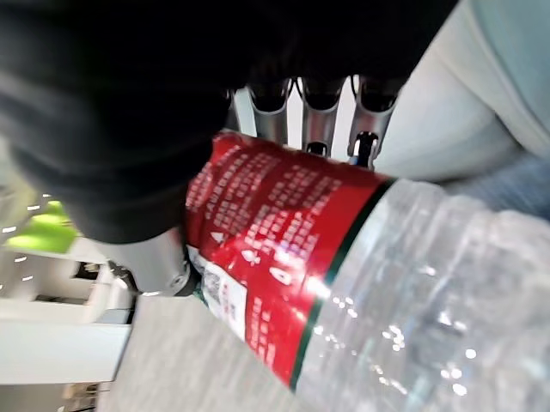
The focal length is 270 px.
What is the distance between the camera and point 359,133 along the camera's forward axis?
5.22 inches

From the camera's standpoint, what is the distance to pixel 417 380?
64mm

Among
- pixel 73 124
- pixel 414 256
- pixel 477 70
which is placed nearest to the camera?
pixel 73 124

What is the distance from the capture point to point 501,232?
61 mm

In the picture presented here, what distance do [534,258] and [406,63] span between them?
58mm

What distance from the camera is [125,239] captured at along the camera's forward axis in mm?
74

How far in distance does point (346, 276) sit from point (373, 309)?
0.036ft

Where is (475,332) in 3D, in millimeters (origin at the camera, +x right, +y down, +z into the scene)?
(47, 25, 60)

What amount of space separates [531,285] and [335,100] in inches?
3.59

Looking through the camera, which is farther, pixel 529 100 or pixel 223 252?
pixel 529 100

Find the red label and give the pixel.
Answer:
(265, 248)

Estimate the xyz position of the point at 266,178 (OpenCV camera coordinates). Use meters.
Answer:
(0.001, -0.013, 0.087)

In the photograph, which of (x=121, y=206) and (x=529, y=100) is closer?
(x=121, y=206)

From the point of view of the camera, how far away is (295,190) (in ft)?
0.267

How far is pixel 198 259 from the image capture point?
0.319 ft

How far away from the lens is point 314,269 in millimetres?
75

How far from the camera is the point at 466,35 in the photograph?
0.760 feet

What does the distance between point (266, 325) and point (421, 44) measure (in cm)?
8.7
